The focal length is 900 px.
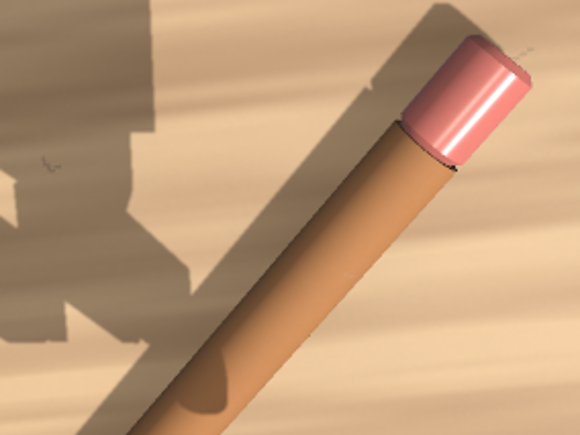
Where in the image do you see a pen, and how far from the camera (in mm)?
(256,340), 113 mm

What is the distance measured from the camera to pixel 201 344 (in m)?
0.123

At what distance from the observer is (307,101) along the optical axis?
11.0cm

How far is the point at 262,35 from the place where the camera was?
4.21 inches

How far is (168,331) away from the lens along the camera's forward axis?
0.402 feet

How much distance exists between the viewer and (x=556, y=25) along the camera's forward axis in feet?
0.355

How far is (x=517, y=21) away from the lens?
0.108 m

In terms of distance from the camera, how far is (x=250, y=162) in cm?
11.3
